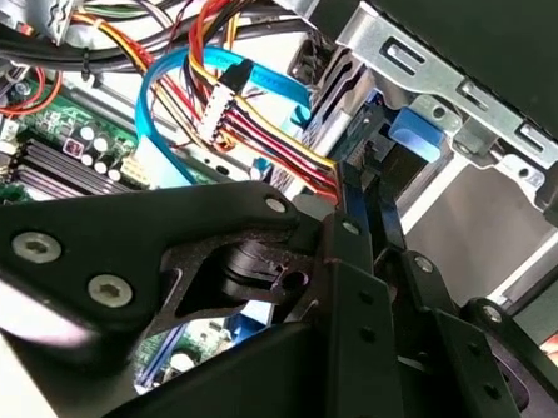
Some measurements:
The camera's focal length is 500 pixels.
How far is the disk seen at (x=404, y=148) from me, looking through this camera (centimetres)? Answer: Roughly 15.9 cm.
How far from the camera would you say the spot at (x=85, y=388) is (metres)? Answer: Roughly 0.070 m.
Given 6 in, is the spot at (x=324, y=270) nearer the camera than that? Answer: Yep.
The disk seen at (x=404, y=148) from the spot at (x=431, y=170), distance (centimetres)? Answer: Roughly 1.4 cm.
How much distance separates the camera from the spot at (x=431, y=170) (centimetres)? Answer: Roughly 16.4 cm.
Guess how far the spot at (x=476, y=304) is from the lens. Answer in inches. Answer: Roughly 4.6 in.
